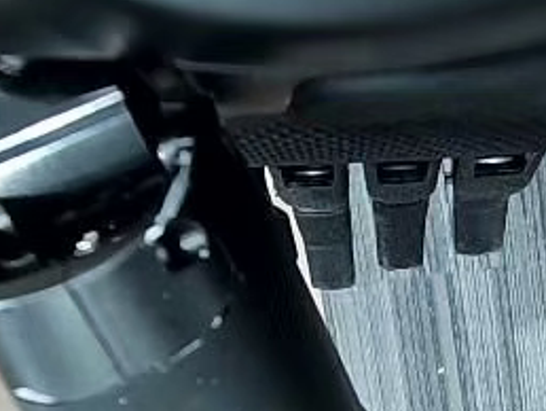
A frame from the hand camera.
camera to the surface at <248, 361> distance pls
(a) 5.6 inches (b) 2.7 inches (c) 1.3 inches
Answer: (b) 2.7 inches
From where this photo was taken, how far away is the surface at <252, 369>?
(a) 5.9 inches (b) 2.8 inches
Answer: (b) 2.8 inches
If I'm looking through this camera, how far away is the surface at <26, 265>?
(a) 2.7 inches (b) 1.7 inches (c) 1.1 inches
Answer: (a) 2.7 inches
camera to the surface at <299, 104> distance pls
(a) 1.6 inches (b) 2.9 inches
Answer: (b) 2.9 inches
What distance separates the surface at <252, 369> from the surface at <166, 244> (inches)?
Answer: 0.7 inches
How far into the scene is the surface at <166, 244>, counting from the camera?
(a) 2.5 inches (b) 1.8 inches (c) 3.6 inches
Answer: (a) 2.5 inches
